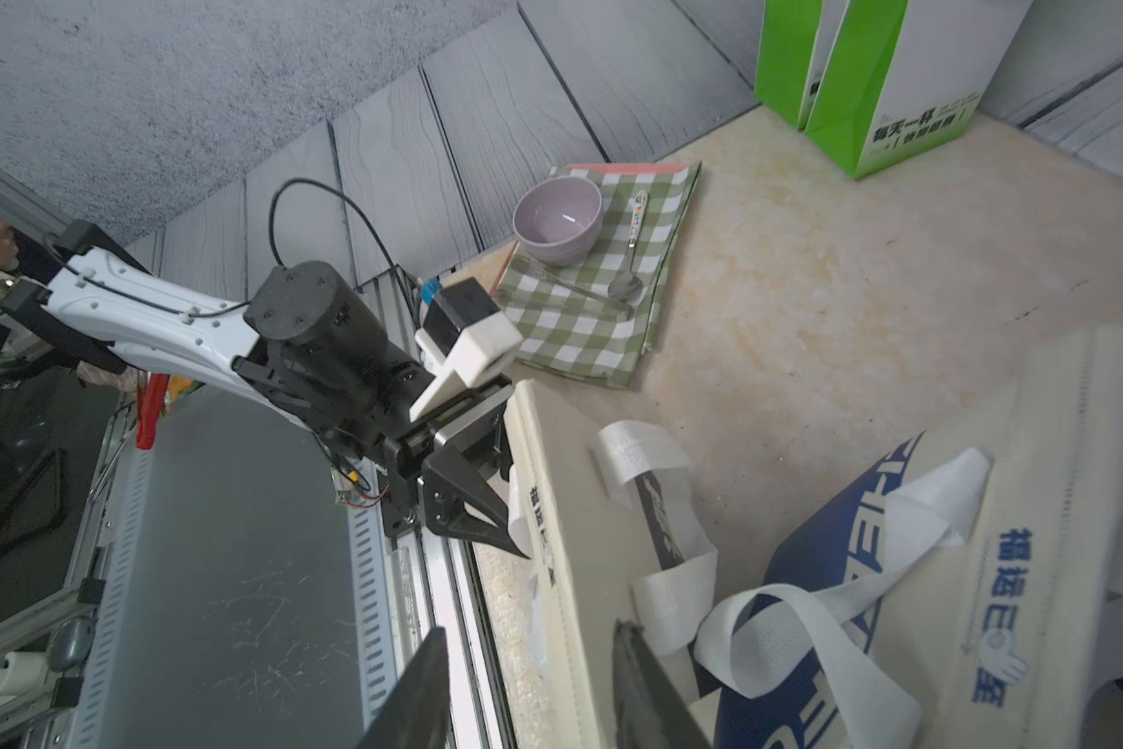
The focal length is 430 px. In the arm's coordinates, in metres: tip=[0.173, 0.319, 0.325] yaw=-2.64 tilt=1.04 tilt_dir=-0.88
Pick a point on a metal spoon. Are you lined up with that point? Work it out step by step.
Metal spoon: at (621, 288)
Where the gripper would land if lowered straight down: (656, 661)
Offset right in the image ~ 0.011 m (measured parallel to the ground, though from here the point appears left of the landing spot)
Offset up in the image ~ 0.346 m
Image right, in the arm's axes = (cos(yaw), sin(yaw)) = (cos(-2.64), sin(-2.64)) = (-0.877, -0.481)
Image up, in the arm's axes = (-sin(yaw), cos(yaw)) = (0.481, -0.877)
Move = offset right * image right + offset up * image up = 0.011 * (-0.877, -0.481) + 0.346 * (0.481, -0.877) = (0.157, -0.309) m
New position = tip + move = (0.173, 0.319) + (0.157, -0.309) = (0.330, 0.010) m
Distance to move = sqrt(0.157**2 + (-0.309)**2) = 0.347 m
Lined up (within 0.02 m)? 0.347 >= 0.02, so no
